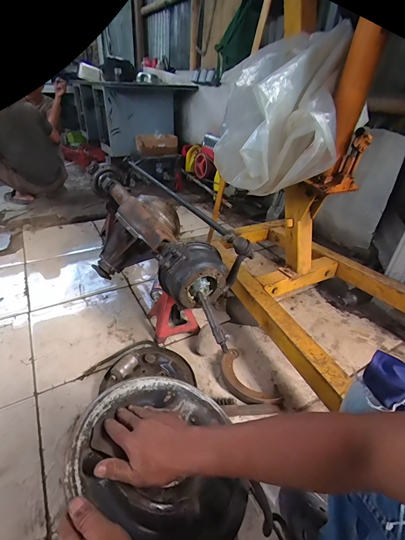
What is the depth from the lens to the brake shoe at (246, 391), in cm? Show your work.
Opposite edges: (224, 352), (275, 405)
Actual size parallel to the image plane ≈ 23.4 cm
Apparent size = √((275 − 224)² + (405 − 352)²) = 74 px
Focal length ≈ 280 px
Distance = focal length × actual size / apparent size = 280 × 23.4 / 74 = 88.5 cm
